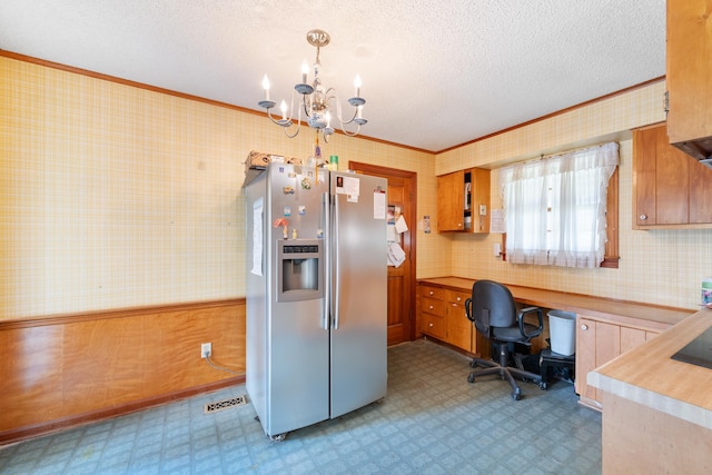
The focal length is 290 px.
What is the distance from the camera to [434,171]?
13.6ft

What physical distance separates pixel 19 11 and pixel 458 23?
8.00 ft

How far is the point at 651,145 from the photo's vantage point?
2.16 metres

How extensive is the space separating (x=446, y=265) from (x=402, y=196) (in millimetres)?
1234

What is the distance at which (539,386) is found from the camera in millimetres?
2627

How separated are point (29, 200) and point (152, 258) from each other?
823mm

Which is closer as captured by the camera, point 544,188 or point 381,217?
point 381,217

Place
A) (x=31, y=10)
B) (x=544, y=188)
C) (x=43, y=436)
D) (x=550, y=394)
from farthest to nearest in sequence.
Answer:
(x=544, y=188)
(x=550, y=394)
(x=43, y=436)
(x=31, y=10)

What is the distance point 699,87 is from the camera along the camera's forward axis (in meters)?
0.92

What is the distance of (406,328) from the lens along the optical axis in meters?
3.83

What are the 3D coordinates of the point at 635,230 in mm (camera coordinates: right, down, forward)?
(2417, -58, 2508)

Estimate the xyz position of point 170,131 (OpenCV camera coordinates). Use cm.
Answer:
(-157, -90, 246)

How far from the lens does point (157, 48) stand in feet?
6.24

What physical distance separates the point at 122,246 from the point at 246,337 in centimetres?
125

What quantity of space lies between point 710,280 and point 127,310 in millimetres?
4138

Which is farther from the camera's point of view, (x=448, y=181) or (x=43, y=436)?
(x=448, y=181)

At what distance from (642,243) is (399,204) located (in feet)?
7.70

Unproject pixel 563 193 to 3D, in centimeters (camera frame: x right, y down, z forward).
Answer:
(212, -45, 296)

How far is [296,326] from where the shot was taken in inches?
77.8

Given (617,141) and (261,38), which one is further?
(617,141)

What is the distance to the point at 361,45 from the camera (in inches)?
72.8

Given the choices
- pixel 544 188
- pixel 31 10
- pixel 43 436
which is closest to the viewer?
pixel 31 10

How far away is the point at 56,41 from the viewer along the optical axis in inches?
72.7
